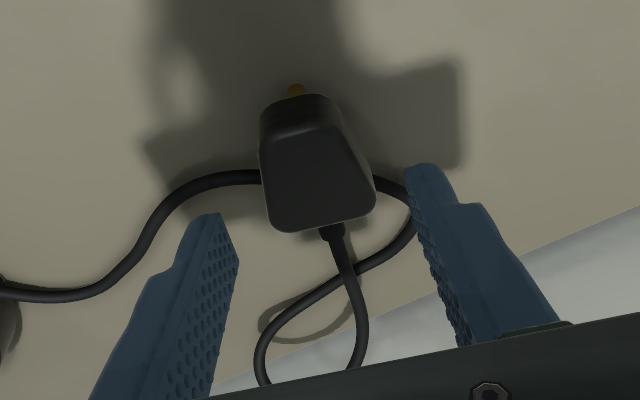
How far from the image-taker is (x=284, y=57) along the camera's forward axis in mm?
164

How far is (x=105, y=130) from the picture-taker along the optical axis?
6.99 inches

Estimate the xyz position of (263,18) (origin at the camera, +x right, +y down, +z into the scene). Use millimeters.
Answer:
(-18, -58, 154)

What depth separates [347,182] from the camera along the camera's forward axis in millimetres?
155

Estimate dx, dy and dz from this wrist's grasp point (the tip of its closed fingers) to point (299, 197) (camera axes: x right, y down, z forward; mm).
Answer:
(-6, -6, 5)

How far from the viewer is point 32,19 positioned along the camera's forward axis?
14.8 cm

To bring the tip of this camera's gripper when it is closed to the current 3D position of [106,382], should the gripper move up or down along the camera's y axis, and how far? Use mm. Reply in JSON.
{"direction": "down", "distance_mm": 30}

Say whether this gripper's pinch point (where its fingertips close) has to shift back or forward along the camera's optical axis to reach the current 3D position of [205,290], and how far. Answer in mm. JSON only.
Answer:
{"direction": "back", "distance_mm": 31}

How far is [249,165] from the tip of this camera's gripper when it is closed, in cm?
5.4

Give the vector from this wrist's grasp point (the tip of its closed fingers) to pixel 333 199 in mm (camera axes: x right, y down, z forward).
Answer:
(5, -5, 7)

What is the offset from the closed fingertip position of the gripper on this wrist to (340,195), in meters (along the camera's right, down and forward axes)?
(0.007, -0.007, 0.006)

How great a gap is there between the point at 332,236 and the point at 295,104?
2.11 inches

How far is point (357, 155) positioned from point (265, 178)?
3.0 cm

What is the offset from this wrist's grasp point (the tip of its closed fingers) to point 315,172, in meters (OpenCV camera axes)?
(-0.001, -0.014, -0.001)

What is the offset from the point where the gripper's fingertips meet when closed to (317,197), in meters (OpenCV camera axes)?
(0.000, -0.006, 0.006)

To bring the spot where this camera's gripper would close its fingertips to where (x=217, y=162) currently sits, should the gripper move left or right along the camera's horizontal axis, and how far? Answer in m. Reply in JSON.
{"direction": "left", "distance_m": 0.040}

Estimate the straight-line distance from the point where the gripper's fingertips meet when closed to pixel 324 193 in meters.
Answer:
0.009

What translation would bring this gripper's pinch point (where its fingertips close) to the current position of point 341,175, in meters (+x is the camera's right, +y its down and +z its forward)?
(0.007, -0.013, 0.000)

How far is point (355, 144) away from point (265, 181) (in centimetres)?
3.2

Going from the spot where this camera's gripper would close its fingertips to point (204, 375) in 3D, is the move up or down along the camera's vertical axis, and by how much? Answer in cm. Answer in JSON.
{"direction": "down", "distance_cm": 3.5}
